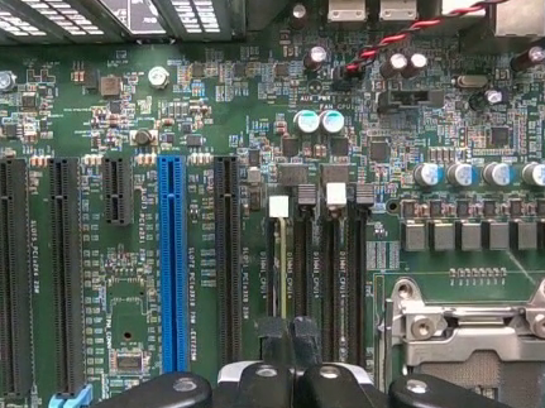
How far does the camera sit from the green motherboard seen at (226, 140)? Reply in plain English. In this image, the depth of the green motherboard seen at (226, 140) is roughly 0.188 m.
Distance of the silver processor socket seen at (482, 330) from the lens? Reply in plain English. The silver processor socket seen at (482, 330) appears at a camera distance of 0.194 m.
For this image, is point (153, 5) less than 0.3 m away from the camera? (yes/no) yes
What's the range from the camera to point (411, 356)? Reply in plain English. By my estimate, point (411, 356) is 0.193 m from the camera.
What distance is point (123, 276) from the camera at? Reply in plain English. Seen from the camera, point (123, 276) lies at a depth of 0.192 m.
